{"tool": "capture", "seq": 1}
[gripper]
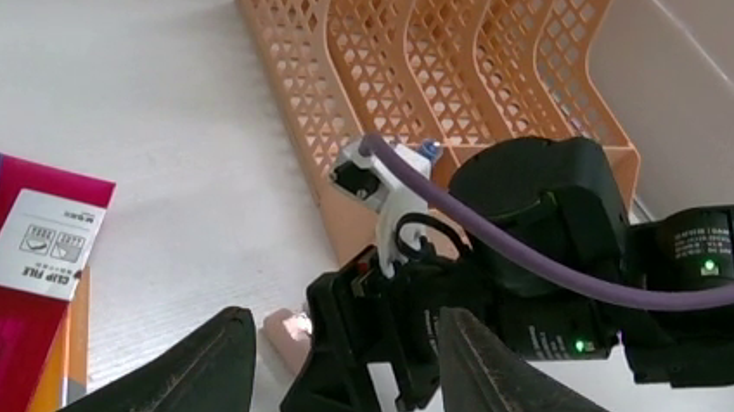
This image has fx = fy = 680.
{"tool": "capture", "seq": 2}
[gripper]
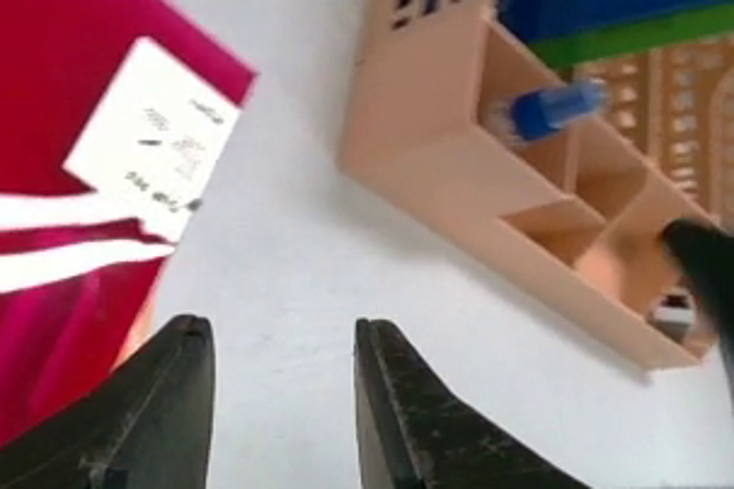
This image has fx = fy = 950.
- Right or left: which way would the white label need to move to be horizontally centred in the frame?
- right
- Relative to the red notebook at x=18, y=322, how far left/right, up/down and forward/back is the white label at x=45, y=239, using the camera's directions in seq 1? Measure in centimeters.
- right by 0.2 cm, up by 4.8 cm, forward by 3.0 cm
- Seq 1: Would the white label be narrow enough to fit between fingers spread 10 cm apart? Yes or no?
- yes
